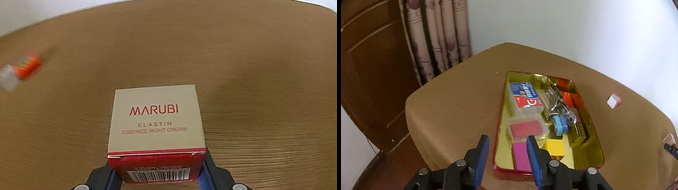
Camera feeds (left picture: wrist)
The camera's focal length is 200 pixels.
the cream box @ 157,122 width estimate (centimetres)	4.5
farther from camera (the cream box @ 157,122 vs the table @ 273,83)	table
